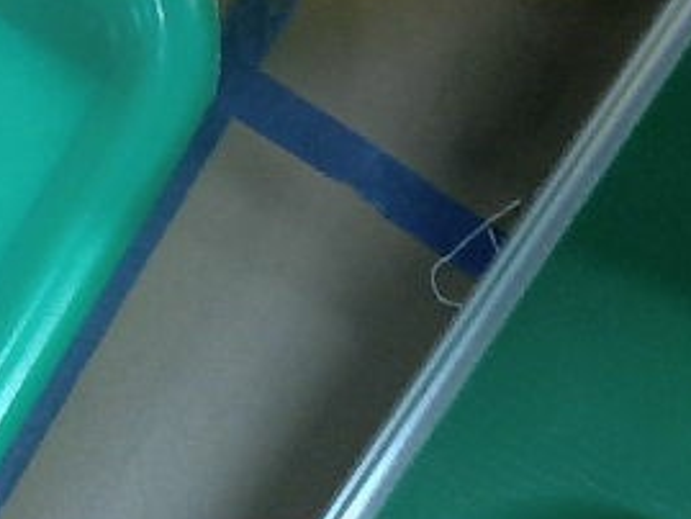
What's the depth of the point at column 247, row 175 in this frame? Tell me briefly. Answer: That's 23.2 cm.
What's the depth of the point at column 337, row 19 in this frame? Tell me briefly. Answer: That's 22.7 cm.
What's the depth of the point at column 604, row 371 in this frame? Tell me briefly. Answer: That's 16.5 cm.
What's the depth of the point at column 615, row 515 in this frame? Tell me briefly. Answer: That's 16.8 cm.
What's the depth of the point at column 139, row 50 in this frame? Tell me briefly. Answer: That's 21.1 cm.
What's the depth of the point at column 473, row 512 in this frame? Tell me briefly. Answer: That's 16.9 cm.
